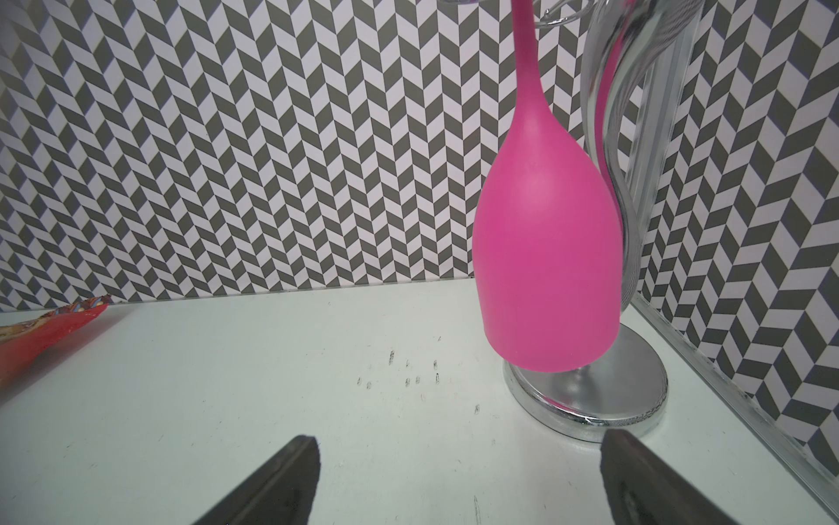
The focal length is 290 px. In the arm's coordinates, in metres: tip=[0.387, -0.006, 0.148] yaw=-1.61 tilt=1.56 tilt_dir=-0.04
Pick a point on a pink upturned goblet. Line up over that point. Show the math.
Pink upturned goblet: pixel (545, 250)
Going straight down, the gripper lands: below the image
Error right in the image ≈ 0.049 m
Error up in the image ≈ 0.061 m
Image right, in the arm's axes = (cos(yaw), sin(yaw)) = (cos(-1.61), sin(-1.61)) = (-0.039, -0.999)
Image up, in the arm's axes = (-sin(yaw), cos(yaw)) = (0.999, -0.039)
Move = error right · image right + error up · image up = 0.049 · (-0.039, -0.999) + 0.061 · (0.999, -0.039) = (0.059, -0.051) m
Target = tip + move = (0.387, -0.006) + (0.059, -0.051) = (0.446, -0.057) m
Distance to move = √(0.059² + (-0.051)²) = 0.078 m
Lined up to begin with (within 0.02 m)? 0.078 ≥ 0.02, so no
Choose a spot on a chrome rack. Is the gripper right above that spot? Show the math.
Chrome rack: pixel (586, 399)
Going straight down, the gripper lands: below the image
Error right in the image ≈ 0.116 m
Error up in the image ≈ 0.117 m
Image right, in the arm's axes = (cos(yaw), sin(yaw)) = (cos(-1.61), sin(-1.61)) = (-0.039, -0.999)
Image up, in the arm's axes = (-sin(yaw), cos(yaw)) = (0.999, -0.039)
Move = error right · image right + error up · image up = 0.116 · (-0.039, -0.999) + 0.117 · (0.999, -0.039) = (0.112, -0.120) m
Target = tip + move = (0.387, -0.006) + (0.112, -0.120) = (0.499, -0.126) m
Distance to move = √(0.112² + (-0.120)²) = 0.164 m
Lined up (within 0.02 m)? 0.164 ≥ 0.02, so no
